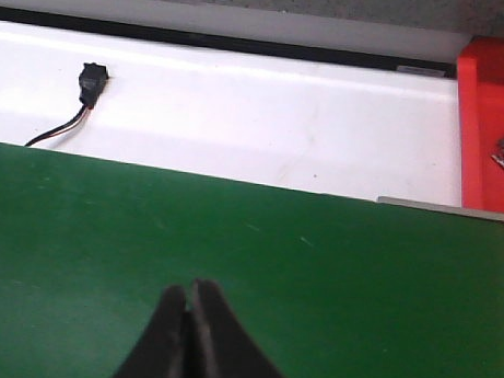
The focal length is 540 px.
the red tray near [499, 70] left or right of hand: right
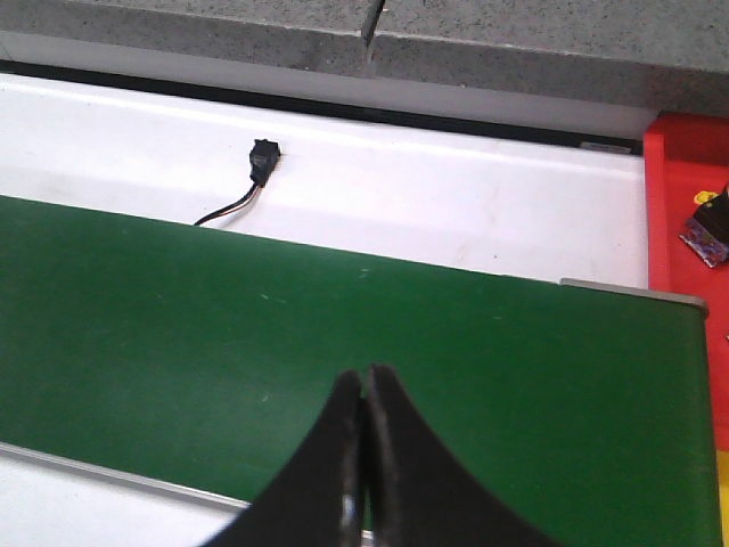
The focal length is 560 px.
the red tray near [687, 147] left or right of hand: right
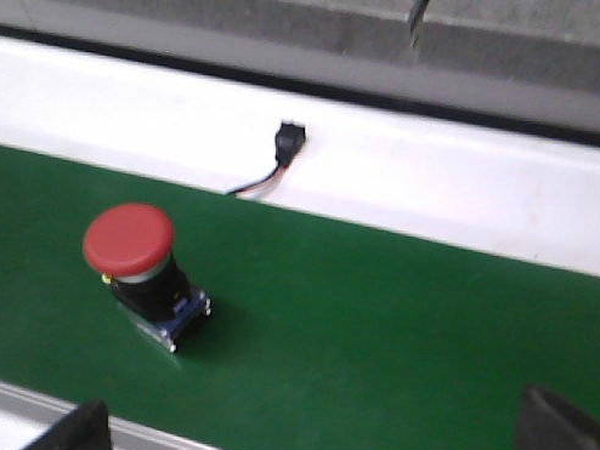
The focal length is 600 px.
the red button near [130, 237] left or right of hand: left
